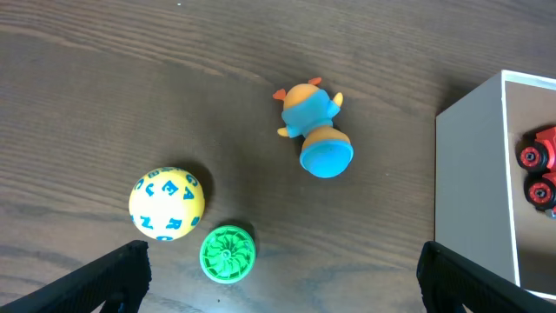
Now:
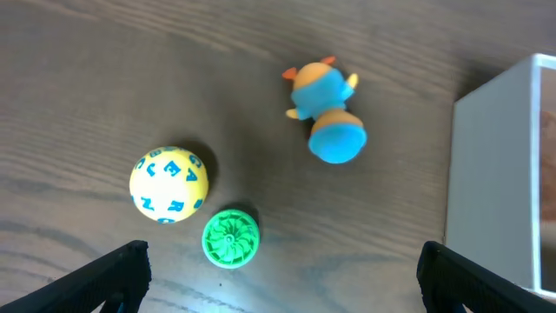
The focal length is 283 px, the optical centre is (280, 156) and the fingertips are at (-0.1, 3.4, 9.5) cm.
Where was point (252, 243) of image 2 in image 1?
[248, 258]
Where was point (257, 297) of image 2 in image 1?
[255, 312]
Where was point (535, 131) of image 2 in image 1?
[507, 140]
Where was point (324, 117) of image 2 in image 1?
[313, 134]
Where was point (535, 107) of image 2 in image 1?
[505, 118]
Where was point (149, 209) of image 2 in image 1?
[148, 228]
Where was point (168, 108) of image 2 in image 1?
[164, 131]
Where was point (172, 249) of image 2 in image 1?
[170, 267]
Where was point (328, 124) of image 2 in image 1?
[316, 141]
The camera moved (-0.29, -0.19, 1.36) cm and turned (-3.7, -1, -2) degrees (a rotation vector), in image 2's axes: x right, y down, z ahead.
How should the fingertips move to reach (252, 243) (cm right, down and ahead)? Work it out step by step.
Match in image 1: (248, 258)
Lens distortion: small
Corrected for the turn = (248, 258) rotated by (3.7, 1, 2) degrees = (250, 237)
Shift in y = 237 − 243 = -6 px, too small to triangulate
Estimated depth ≈ 25.3 cm
Right of the camera = (x − centre x) × depth ÷ focal length = (252 − 280) × 25.3 ÷ 283 = -2.5 cm
Down from the camera = (y − centre y) × depth ÷ focal length = (243 − 156) × 25.3 ÷ 283 = 7.8 cm
Offset = (right, down, depth) − fingertips = (-2.5, 7.8, 25.3) − (-0.1, 3.4, 9.5) = (-2.4, 4.4, 15.8) cm
Would closing now pinch that exact spot? no
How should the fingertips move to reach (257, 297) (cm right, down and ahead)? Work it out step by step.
Match in image 1: (255, 312)
Lens distortion: small
Corrected for the turn = (255, 312) rotated by (3.7, 1, 2) degrees = (256, 288)
Shift in y = 288 − 297 = -9 px, too small to triangulate
Estimated depth ≈ 26.6 cm
Right of the camera = (x − centre x) × depth ÷ focal length = (257 − 280) × 26.6 ÷ 283 = -2.2 cm
Down from the camera = (y − centre y) × depth ÷ focal length = (297 − 156) × 26.6 ÷ 283 = 13.3 cm
Offset = (right, down, depth) − fingertips = (-2.2, 13.3, 26.6) − (-0.1, 3.4, 9.5) = (-2.1, 9.9, 17.1) cm
Would closing now pinch that exact spot? no
